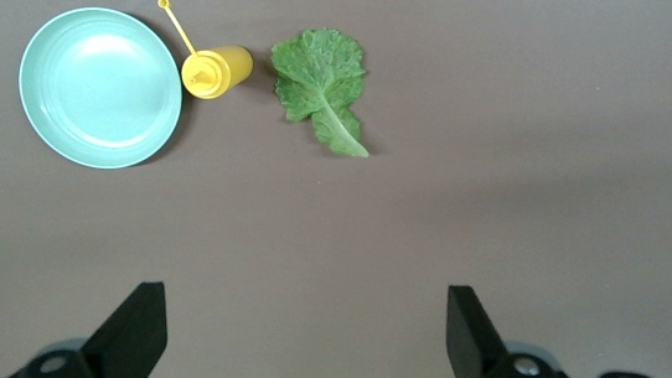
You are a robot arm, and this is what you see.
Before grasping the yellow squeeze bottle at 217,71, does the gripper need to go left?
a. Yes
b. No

a

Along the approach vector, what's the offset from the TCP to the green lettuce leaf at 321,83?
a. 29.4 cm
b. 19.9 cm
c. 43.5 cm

c

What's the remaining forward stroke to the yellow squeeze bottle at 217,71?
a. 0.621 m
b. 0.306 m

b

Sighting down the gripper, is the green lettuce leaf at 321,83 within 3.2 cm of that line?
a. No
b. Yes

a

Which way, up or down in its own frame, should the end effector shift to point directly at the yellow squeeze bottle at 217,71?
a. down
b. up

b

